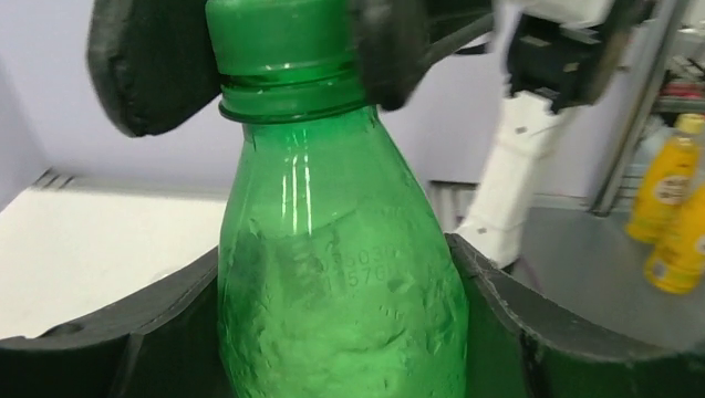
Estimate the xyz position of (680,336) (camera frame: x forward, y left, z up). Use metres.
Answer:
(0.633, -0.445, -0.187)

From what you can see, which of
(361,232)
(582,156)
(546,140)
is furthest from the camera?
(582,156)

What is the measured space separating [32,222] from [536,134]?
80.0cm

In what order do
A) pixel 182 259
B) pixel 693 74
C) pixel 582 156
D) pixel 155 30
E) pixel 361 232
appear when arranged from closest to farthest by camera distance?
pixel 155 30, pixel 361 232, pixel 182 259, pixel 582 156, pixel 693 74

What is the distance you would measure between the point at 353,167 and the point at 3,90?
0.960m

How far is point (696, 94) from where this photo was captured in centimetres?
116.9

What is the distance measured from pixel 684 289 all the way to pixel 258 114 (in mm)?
784

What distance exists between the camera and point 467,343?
105 millimetres

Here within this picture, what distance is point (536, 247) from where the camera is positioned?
2.502 feet

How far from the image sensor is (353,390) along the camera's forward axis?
90mm

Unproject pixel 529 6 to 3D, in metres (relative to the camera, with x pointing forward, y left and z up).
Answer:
(0.326, -0.124, 0.135)

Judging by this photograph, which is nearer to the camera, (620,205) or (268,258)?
(268,258)

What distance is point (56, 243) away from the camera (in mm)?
774

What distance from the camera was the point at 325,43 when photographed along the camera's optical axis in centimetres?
8.1

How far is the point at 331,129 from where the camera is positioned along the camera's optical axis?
0.086m

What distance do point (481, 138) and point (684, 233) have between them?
0.334 m

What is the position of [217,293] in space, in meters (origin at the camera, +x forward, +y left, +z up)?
(0.103, 0.029, -0.020)

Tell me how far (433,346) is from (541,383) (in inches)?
1.32

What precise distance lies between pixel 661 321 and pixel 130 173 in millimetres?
933

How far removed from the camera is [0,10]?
0.756 m

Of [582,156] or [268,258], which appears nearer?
[268,258]

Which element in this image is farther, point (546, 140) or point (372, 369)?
point (546, 140)

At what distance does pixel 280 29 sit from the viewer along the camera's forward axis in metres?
0.078
